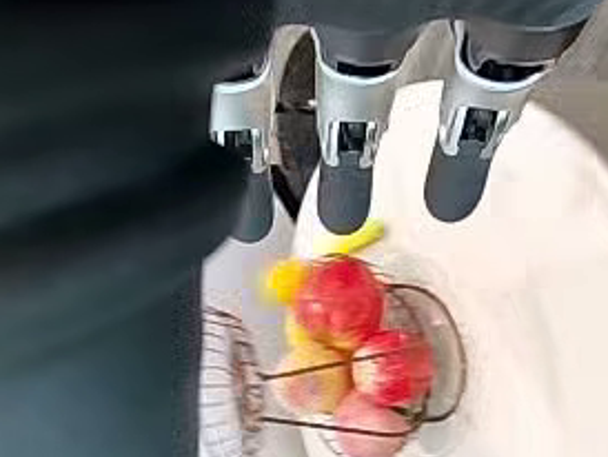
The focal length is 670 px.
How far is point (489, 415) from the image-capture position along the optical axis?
57.4cm

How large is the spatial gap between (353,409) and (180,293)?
552 mm

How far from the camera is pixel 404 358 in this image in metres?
0.59

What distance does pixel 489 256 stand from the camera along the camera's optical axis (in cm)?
55.4

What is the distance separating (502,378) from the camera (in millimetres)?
554

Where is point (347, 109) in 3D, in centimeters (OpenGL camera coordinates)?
(1.1, 2.8, -16.1)

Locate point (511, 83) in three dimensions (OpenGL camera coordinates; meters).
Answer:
(0.042, 0.029, -0.139)

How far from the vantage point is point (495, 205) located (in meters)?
0.54

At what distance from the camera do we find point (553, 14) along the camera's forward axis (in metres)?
0.09

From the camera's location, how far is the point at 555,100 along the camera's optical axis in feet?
1.82

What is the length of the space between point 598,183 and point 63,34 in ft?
1.57

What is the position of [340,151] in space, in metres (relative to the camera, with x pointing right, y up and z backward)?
(0.010, 0.020, -0.176)

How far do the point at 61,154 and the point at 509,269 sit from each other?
1.705 ft

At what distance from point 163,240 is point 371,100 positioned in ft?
0.35

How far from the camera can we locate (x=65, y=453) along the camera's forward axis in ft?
0.20

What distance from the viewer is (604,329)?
1.518ft
